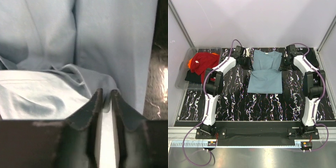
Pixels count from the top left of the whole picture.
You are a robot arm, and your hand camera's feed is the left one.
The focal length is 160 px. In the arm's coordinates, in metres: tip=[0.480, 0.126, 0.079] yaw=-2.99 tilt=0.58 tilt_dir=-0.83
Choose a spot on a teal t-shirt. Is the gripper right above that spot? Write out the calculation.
Teal t-shirt: at (115, 24)
Going straight down, the gripper lands at: (122, 69)
Offset right in the image ≈ -0.010 m
Offset up in the image ≈ 0.054 m
Image right, in the arm's axes = (cos(yaw), sin(yaw)) = (cos(-2.99), sin(-2.99)) = (-0.989, -0.151)
Image up, in the arm's axes = (-sin(yaw), cos(yaw)) = (0.151, -0.989)
Move = offset right × image right + offset up × image up = -0.010 × (-0.989, -0.151) + 0.054 × (0.151, -0.989) = (0.018, -0.052) m
Goal = tip + move = (0.480, 0.126) + (0.018, -0.052) = (0.498, 0.074) m
Length of the move = √(0.018² + (-0.052)²) = 0.055 m
Lined up (within 0.02 m)? 0.055 ≥ 0.02, so no
